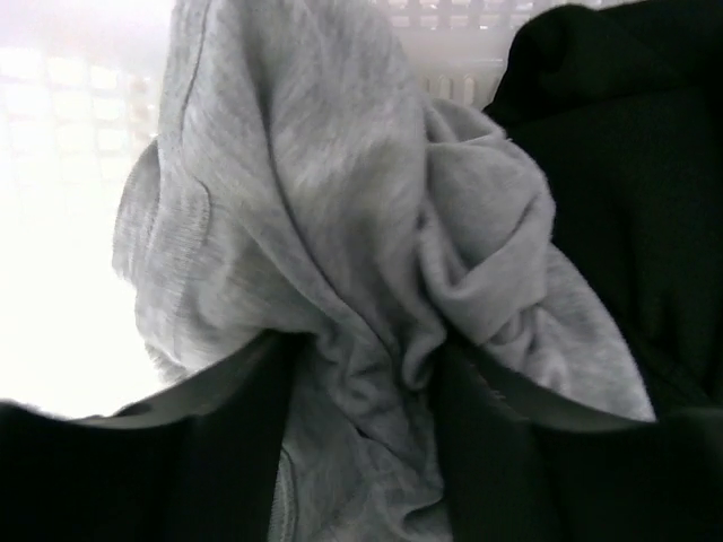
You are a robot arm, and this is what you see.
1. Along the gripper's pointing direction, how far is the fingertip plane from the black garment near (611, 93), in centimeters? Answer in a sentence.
The forward offset of the black garment near (611, 93) from the gripper's fingertips along the tool axis is 4.2 cm.
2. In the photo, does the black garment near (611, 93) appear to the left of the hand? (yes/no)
no
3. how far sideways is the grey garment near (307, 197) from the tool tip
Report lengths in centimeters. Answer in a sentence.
The arm's lateral step to align the jaws with the grey garment near (307, 197) is 1.2 cm to the left.
